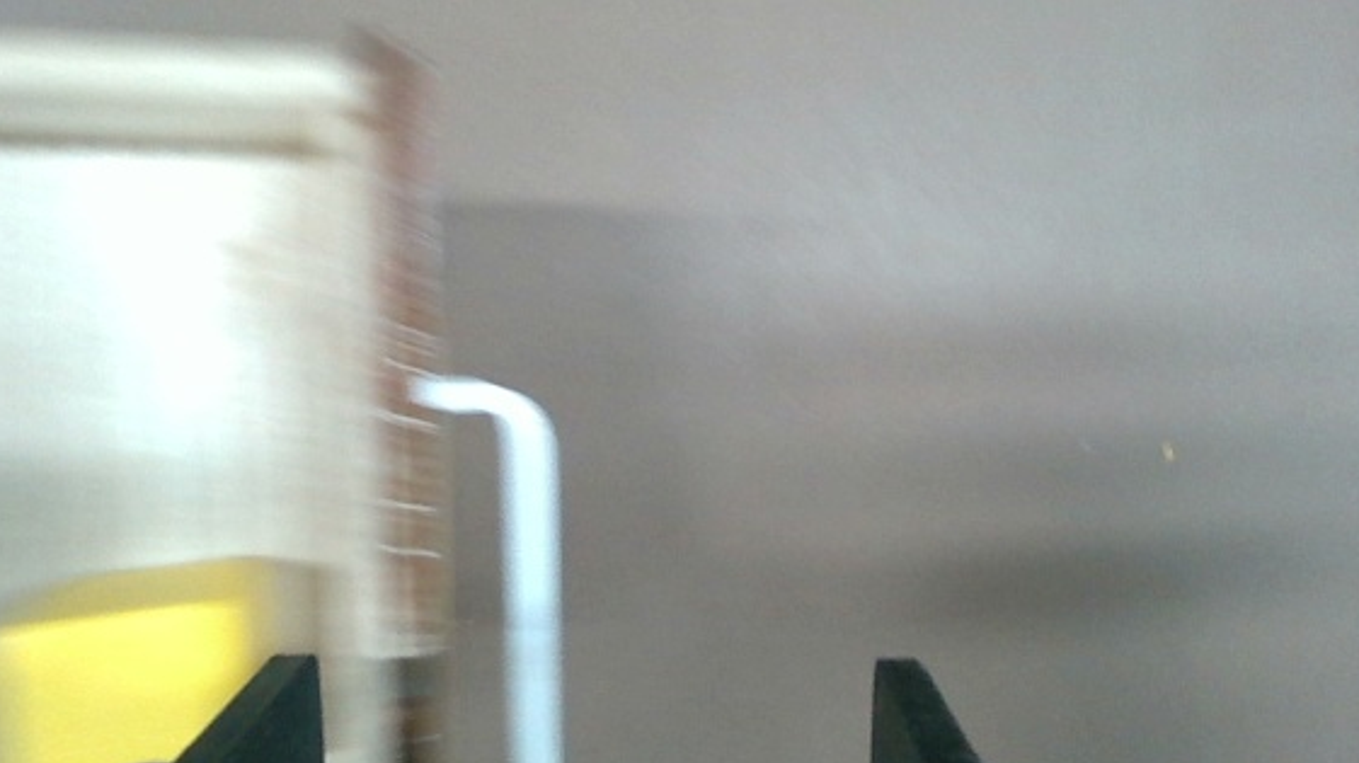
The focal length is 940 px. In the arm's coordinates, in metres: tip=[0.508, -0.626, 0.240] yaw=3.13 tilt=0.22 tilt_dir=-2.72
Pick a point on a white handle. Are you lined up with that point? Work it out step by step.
White handle: at (529, 444)
Spot straight below the gripper: (522, 506)
Offset right in the picture ~ 0.004 m
Offset up in the picture ~ 0.027 m
Picture right, in the arm's axes = (cos(yaw), sin(yaw)) = (cos(3.13), sin(3.13)) = (-1.000, 0.012)
Picture up, in the arm's axes = (-sin(yaw), cos(yaw)) = (-0.012, -1.000)
Move = offset right * picture right + offset up * picture up = 0.004 * (-1.000, 0.012) + 0.027 * (-0.012, -1.000) = (-0.004, -0.027) m
New position = tip + move = (0.508, -0.626) + (-0.004, -0.027) = (0.504, -0.653) m
Length of the move = sqrt((-0.004)**2 + (-0.027)**2) = 0.027 m
Lined up (within 0.02 m)? 0.027 >= 0.02, so no
